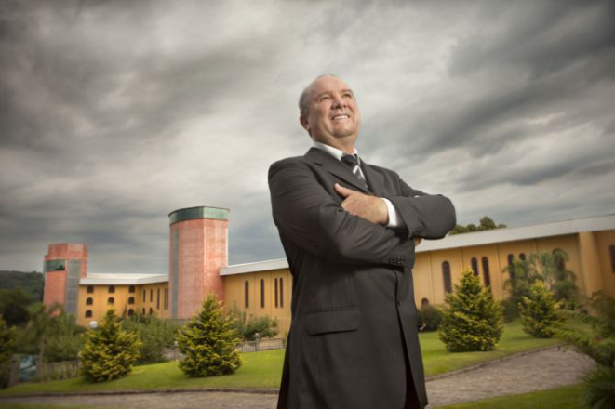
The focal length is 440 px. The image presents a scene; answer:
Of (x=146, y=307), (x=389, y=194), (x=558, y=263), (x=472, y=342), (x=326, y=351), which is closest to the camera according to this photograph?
(x=326, y=351)

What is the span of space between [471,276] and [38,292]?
2132 inches

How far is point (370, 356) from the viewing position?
1599mm

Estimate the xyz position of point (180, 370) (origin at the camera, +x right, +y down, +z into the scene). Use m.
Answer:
(-5.21, 6.84, 18.00)

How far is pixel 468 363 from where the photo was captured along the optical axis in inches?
520

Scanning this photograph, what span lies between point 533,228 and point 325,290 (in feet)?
79.7

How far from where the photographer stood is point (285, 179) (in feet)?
6.05

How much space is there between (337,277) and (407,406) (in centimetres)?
58

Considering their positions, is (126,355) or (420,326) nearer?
(126,355)

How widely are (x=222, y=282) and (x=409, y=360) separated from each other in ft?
132

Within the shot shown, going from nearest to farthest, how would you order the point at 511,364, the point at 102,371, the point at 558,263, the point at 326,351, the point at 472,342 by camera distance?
the point at 326,351, the point at 511,364, the point at 472,342, the point at 102,371, the point at 558,263

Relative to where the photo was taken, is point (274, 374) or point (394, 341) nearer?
point (394, 341)

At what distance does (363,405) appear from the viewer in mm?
1555

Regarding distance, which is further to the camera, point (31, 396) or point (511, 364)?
point (31, 396)

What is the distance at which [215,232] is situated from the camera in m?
40.2

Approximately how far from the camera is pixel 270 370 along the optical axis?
51.6 ft

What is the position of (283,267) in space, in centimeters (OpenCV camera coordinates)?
(-188, 489, 3400)

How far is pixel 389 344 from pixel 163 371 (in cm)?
1911

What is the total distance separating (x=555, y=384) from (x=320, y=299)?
35.0 feet

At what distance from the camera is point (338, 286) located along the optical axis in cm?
167

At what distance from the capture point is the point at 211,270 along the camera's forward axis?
39625 mm

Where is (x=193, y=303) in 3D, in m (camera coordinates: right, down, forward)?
(-10.03, 8.76, 38.62)

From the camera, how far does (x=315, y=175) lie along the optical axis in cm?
192
